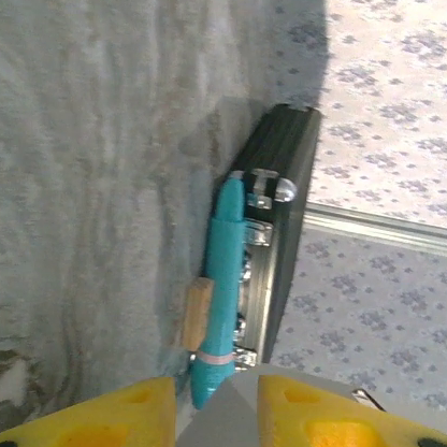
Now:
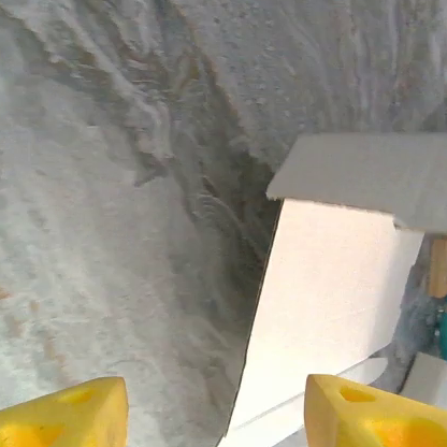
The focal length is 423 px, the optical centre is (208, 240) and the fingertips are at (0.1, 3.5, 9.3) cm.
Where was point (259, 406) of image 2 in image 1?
out of view
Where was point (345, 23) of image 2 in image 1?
[77, 25]
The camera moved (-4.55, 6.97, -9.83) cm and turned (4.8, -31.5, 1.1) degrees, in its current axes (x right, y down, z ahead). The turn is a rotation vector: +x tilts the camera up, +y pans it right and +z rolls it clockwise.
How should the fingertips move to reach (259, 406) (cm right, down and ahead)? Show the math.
Match in image 1: out of view, so can't triangulate
Estimated depth ≈ 22.4 cm
Right of the camera = (x - centre x) * depth / focal length = (259 - 208) * 22.4 / 423 = 2.7 cm
Down from the camera = (y - centre y) * depth / focal length = (406 - 240) * 22.4 / 423 = 8.8 cm
From the fingertips = (right, down, depth) - fingertips = (2.7, 8.8, 22.4) - (0.1, 3.5, 9.3) = (2.6, 5.3, 13.1) cm
Between the fingers? no
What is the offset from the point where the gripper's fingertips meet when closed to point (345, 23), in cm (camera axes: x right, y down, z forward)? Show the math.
Match in image 1: (77, 25)
Lens distortion: small
With the camera's turn undone = (77, 25) rotated by (-4.8, 31.5, -1.1) degrees = (313, 72)
Shift in y = 72 - 23 = 49 px
Pixels from centre = 72 - 240 = -168 px
Depth = (focal length * move down - pixels from centre * move ahead) / shift = (423 * 6.97 - (-168) * (-9.83)) / 49 = (2948.31 - 1651.44) / 49 = 1296.87 / 49 = 26.5 cm
Right of the camera ≈ 8.7 cm
Down from the camera ≈ -13.8 cm
From the fingertips = (right, down, depth) - fingertips = (8.7, -13.8, 26.5) - (0.1, 3.5, 9.3) = (8.6, -17.3, 17.2) cm
Between the fingers? no
